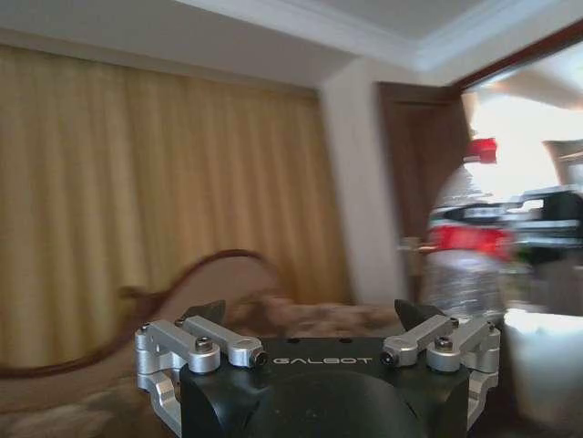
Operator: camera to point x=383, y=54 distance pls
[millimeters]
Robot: about 2156 millimeters
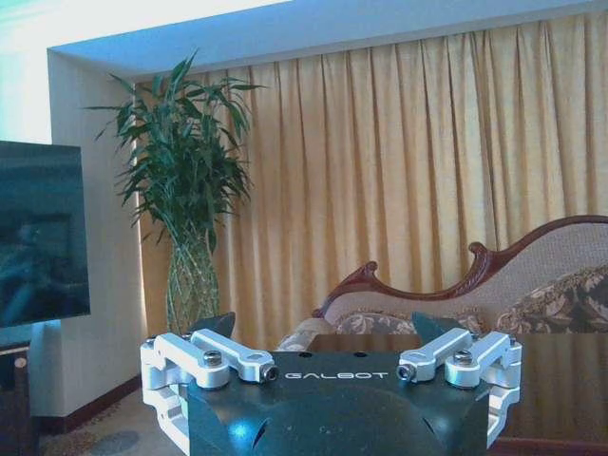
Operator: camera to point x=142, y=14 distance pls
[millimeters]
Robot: about 2062 millimeters
